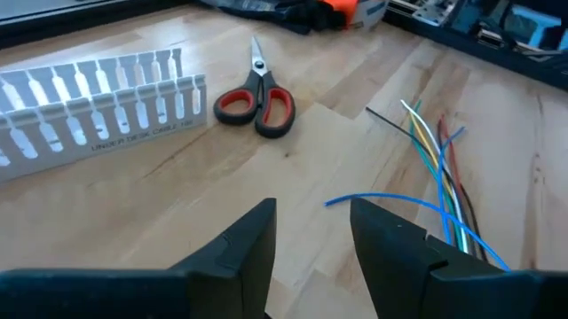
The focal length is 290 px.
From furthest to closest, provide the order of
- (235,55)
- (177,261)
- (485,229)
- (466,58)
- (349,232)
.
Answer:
(466,58) → (235,55) → (485,229) → (349,232) → (177,261)

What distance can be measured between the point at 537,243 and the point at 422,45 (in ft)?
1.186

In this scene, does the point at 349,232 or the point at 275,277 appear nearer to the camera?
the point at 275,277

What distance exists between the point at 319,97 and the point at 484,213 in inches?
7.35

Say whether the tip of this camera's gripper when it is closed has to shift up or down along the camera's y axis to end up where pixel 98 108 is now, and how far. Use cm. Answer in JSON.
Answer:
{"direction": "up", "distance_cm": 5.5}

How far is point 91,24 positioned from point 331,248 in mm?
379

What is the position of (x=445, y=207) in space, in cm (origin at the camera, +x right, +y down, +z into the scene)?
(12.8, 3.6, 22.9)

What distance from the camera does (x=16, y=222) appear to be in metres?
0.168

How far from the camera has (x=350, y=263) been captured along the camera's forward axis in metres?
0.184

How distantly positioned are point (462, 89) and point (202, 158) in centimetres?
35.6

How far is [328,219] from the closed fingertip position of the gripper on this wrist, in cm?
10.1

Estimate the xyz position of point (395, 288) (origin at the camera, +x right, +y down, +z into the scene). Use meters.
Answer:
(0.028, 0.032, 0.072)

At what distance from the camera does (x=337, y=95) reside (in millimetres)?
323

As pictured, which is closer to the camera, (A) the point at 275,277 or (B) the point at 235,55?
(A) the point at 275,277

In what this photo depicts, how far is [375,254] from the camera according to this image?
3.26 inches

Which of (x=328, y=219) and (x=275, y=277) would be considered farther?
(x=328, y=219)

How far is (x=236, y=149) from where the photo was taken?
23.9cm

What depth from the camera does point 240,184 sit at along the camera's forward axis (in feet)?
0.703

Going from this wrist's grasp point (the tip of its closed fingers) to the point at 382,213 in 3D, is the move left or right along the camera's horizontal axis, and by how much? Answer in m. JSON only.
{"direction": "right", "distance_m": 0.020}

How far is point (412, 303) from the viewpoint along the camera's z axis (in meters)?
0.065

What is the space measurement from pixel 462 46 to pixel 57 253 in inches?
22.95

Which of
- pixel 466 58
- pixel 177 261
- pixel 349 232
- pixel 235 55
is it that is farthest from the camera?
pixel 466 58

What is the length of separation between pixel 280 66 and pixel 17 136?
0.253 metres

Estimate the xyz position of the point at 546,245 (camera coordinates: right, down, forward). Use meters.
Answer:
(0.201, 0.065, 0.220)

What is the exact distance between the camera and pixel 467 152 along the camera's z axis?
0.941 ft

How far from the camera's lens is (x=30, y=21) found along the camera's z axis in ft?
0.970

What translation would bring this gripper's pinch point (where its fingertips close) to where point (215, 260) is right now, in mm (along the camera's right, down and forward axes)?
(-25, 2, -49)
